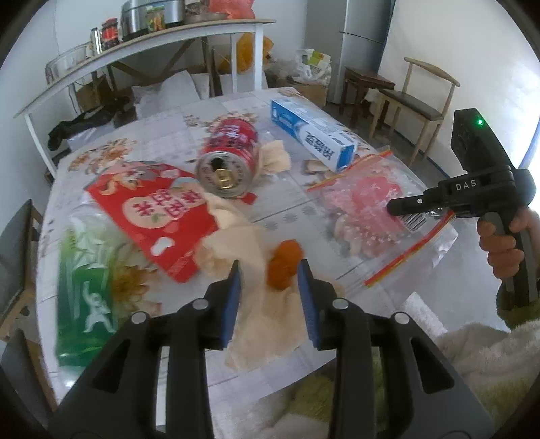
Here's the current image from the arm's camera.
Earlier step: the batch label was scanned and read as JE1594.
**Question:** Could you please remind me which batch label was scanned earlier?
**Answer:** The batch label scanned earlier was JE1594.

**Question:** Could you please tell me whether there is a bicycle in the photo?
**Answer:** No, there isn't.

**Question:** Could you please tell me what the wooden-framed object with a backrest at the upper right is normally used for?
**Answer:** Sitting on.

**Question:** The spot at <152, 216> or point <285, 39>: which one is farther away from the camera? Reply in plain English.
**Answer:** Point <285, 39> sits farther back.

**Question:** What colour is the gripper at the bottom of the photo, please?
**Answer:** The gripper is black.

